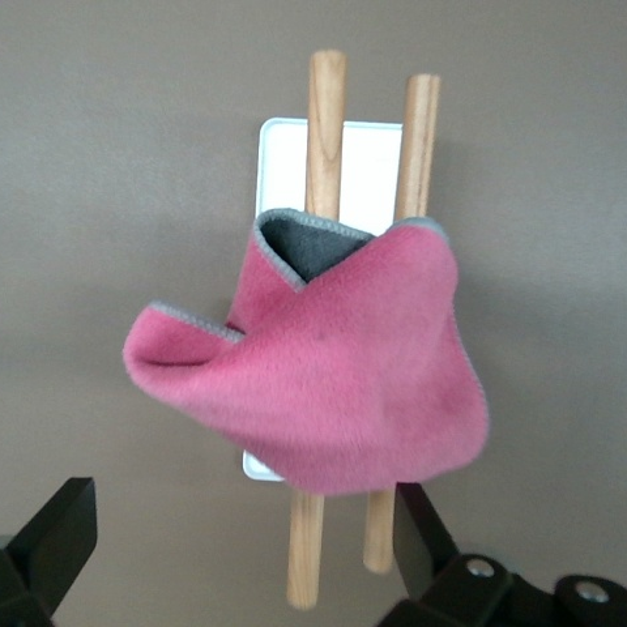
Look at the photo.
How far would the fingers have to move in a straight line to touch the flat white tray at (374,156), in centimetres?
23.9 centimetres
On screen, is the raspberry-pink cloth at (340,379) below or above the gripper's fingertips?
above
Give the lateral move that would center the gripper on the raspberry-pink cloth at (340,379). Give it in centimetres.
3.4 centimetres right
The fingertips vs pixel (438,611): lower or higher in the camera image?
higher
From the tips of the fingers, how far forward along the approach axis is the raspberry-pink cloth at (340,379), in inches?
1.5 inches
